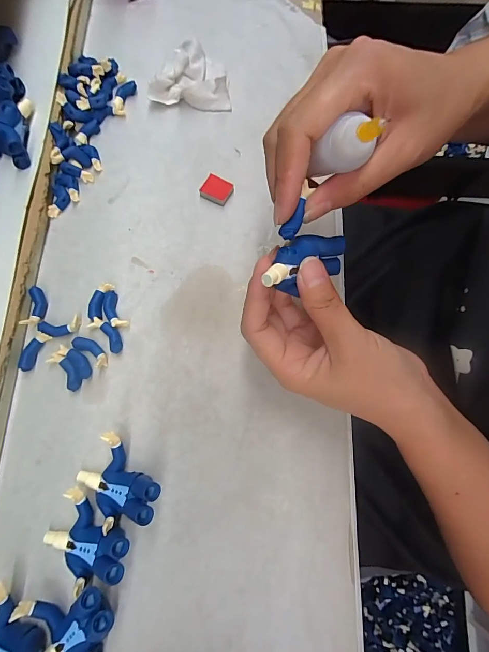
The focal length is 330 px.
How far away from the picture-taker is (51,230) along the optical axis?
0.261 meters

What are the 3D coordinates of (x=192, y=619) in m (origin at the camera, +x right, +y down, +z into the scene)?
(-0.032, 0.174, 0.190)

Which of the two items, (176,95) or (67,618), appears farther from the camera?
(176,95)

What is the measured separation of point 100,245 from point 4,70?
0.142 meters

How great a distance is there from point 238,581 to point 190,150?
1.033 ft

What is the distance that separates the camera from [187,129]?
0.291 metres

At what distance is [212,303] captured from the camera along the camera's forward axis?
0.246 meters

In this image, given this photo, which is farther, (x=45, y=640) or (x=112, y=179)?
(x=112, y=179)

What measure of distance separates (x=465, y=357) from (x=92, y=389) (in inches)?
10.15

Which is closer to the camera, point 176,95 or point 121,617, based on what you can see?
point 121,617

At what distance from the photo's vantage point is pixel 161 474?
213mm

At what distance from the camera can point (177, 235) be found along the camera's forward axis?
0.263 metres

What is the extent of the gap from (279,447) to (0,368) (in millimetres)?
191

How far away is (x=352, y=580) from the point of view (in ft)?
0.637

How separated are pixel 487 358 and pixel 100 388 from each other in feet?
0.848

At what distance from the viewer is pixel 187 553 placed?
199mm

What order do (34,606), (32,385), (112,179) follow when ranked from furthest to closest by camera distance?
(112,179)
(32,385)
(34,606)

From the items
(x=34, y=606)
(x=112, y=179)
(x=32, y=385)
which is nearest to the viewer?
(x=34, y=606)

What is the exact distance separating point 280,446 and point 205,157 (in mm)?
234

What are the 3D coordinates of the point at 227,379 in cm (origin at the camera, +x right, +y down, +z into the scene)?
(-1.2, 3.8, 23.2)

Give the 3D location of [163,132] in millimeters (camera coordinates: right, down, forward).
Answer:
(-70, -165, 291)

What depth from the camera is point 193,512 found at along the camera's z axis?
206 millimetres

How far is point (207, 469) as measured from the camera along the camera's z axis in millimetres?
214
